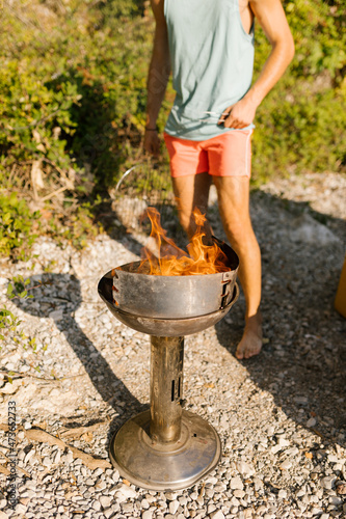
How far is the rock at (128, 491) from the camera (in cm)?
215.4
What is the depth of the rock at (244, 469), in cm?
234.0
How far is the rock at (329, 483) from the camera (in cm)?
224.9
